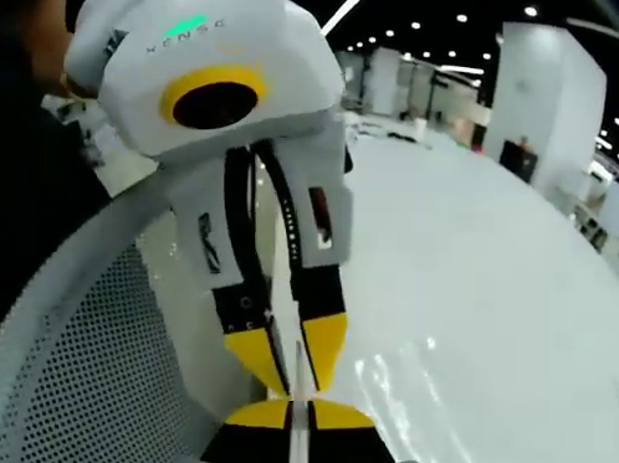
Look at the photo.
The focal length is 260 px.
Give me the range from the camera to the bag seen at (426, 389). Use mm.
190
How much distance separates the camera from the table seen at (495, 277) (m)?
0.34
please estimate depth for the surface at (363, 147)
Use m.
0.83
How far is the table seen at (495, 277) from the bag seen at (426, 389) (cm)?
25
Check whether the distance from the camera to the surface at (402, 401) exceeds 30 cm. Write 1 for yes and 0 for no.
0
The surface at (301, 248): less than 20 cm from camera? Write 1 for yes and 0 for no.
1
